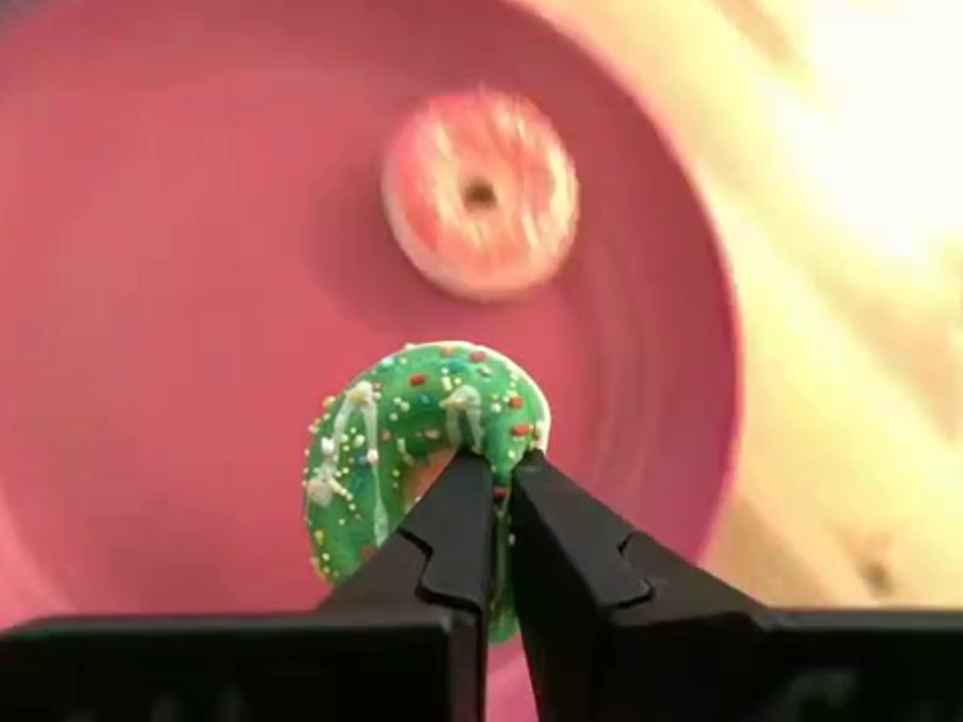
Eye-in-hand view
Question: In a coordinate system for this image where y increases upward, would the green donut at (444, 398) get a lower y value than the pink donut at (480, 189)?
Options: no | yes
Answer: yes

Question: Does dragging the pink plate at (115, 277) leftward take it away from the middle of the image?
Options: yes | no
Answer: yes

